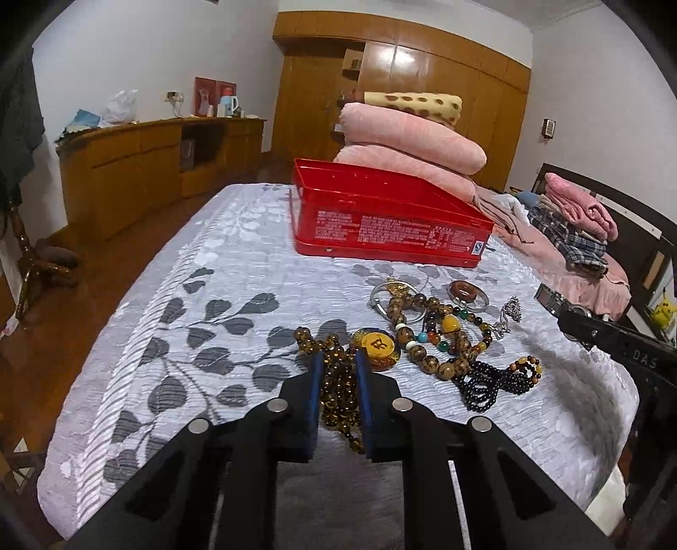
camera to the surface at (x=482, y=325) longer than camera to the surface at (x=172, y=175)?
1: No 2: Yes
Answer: 1
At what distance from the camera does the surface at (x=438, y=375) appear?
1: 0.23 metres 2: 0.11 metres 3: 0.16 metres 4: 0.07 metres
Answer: 3
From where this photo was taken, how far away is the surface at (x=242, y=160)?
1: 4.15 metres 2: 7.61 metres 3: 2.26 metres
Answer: 3
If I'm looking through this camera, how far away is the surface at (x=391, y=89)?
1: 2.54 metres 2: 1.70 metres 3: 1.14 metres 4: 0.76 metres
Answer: 1
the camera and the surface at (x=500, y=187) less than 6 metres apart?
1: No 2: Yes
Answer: 2
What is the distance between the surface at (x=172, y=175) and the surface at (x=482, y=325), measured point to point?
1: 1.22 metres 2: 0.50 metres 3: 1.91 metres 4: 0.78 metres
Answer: 3
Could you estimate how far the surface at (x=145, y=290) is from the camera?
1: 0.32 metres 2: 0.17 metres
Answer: 2
